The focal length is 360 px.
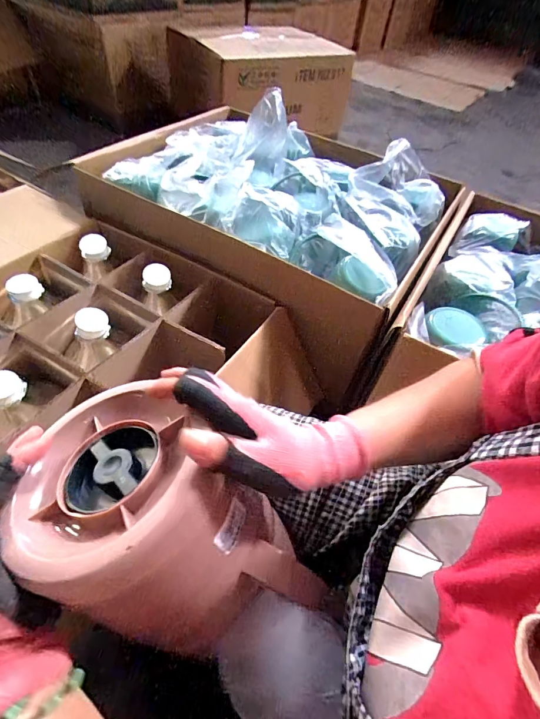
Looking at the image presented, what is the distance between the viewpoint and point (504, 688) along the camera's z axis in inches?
6.10

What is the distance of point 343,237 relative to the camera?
642mm

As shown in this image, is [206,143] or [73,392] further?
[206,143]

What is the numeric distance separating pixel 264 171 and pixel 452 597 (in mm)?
806

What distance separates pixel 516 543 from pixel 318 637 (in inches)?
6.95

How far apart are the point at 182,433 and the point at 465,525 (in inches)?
6.85

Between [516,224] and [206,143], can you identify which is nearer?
[516,224]

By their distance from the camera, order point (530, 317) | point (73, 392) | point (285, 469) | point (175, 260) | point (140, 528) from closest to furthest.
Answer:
1. point (140, 528)
2. point (285, 469)
3. point (73, 392)
4. point (530, 317)
5. point (175, 260)

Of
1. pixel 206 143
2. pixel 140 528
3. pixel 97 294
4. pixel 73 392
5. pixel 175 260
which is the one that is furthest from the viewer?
pixel 206 143

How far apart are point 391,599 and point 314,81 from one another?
2094mm

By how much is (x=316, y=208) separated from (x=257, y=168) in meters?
0.17

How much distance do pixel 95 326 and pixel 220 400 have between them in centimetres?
39.8

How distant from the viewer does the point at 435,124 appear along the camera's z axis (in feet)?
7.19

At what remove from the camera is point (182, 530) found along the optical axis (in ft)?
0.68

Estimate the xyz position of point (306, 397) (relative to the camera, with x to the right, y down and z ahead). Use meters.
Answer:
(0.071, 0.075, 0.711)

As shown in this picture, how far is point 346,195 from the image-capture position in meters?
0.74

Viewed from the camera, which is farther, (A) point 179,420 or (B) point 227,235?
(B) point 227,235

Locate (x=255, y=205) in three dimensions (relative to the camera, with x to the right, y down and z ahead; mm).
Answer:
(-25, -268, 630)

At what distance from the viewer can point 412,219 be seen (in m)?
0.75

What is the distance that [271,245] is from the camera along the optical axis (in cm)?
62.2

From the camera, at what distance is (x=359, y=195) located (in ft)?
2.38

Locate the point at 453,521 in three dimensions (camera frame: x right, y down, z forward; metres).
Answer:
(0.113, 0.100, 0.222)

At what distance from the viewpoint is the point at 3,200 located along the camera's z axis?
2.193 feet
